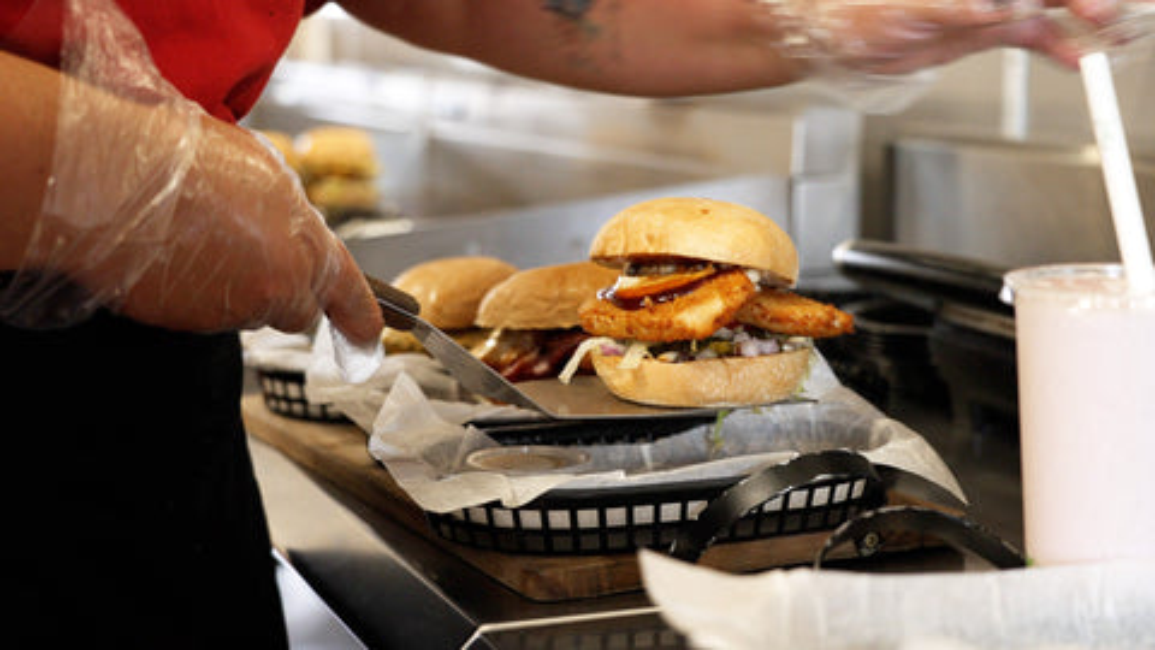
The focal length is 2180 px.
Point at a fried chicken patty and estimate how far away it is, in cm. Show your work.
Position in the image: (672, 311)
Edges: (583, 328), (756, 290)
Apparent size = sqrt((756 - 583)^2 + (328 - 290)^2) = 177 px
Real size ≈ 9.9 cm
Distance from the camera = focal length * real size / apparent size = 2180 * 9.9 / 177 = 121.9 cm
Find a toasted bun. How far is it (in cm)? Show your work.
Position in the image: (706, 379)
Edges: (602, 381), (804, 376)
Apparent size = sqrt((804 - 602)^2 + (381 - 376)^2) = 202 px
Real size ≈ 11.2 cm
Distance from the camera = focal length * real size / apparent size = 2180 * 11.2 / 202 = 120.9 cm
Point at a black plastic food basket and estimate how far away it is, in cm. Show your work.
Position in the image: (658, 516)
Edges: (436, 530), (884, 497)
Apparent size = sqrt((884 - 436)^2 + (530 - 497)^2) = 449 px
Real size ≈ 22.3 cm
Distance from the camera = focal length * real size / apparent size = 2180 * 22.3 / 449 = 108.3 cm
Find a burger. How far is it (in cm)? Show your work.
Position in the image: (701, 306)
Edges: (590, 256), (850, 331)
Apparent size = sqrt((850 - 590)^2 + (331 - 256)^2) = 271 px
Real size ≈ 15.2 cm
Distance from the camera = focal length * real size / apparent size = 2180 * 15.2 / 271 = 122.3 cm
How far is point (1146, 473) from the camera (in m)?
0.90
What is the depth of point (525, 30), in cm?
131.9
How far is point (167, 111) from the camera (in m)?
0.99
